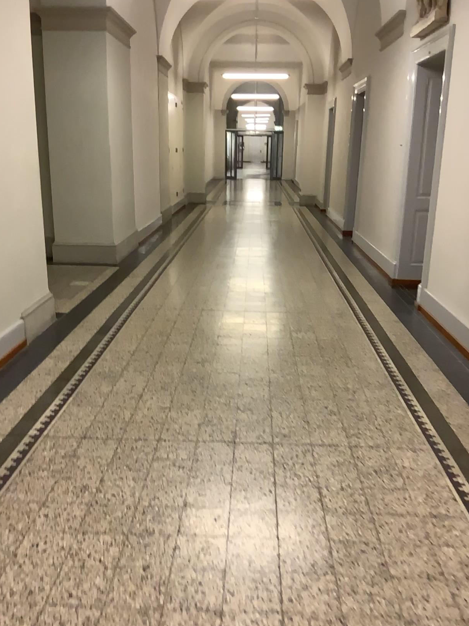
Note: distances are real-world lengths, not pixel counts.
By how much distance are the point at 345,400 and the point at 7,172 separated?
2775mm

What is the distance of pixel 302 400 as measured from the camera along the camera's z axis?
12.3 feet

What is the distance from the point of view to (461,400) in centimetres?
381

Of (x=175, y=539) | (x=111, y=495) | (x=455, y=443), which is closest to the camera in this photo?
(x=175, y=539)

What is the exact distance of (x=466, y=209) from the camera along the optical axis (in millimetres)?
4779

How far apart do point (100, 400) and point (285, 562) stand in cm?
175

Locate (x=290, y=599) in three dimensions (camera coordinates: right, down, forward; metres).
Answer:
(0.19, 0.98, 2.11)

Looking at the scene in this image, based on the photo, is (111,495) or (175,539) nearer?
(175,539)

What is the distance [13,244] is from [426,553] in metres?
3.42

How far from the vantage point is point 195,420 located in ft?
11.3

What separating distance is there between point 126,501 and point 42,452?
64 cm

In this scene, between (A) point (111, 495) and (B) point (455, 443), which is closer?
(A) point (111, 495)

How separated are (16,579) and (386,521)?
57.1 inches

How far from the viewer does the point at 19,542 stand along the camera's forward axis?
2378mm

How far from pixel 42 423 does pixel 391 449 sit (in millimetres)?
1872

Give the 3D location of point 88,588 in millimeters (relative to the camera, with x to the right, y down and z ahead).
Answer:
(-507, 955, 2144)

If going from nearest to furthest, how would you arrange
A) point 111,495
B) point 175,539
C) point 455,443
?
point 175,539 → point 111,495 → point 455,443

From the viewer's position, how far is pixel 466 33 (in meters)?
4.63

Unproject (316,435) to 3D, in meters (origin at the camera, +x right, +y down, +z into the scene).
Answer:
(0.44, 0.66, 3.31)

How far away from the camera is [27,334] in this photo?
469cm

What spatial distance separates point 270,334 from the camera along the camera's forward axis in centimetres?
497

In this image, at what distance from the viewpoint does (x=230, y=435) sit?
3296 millimetres
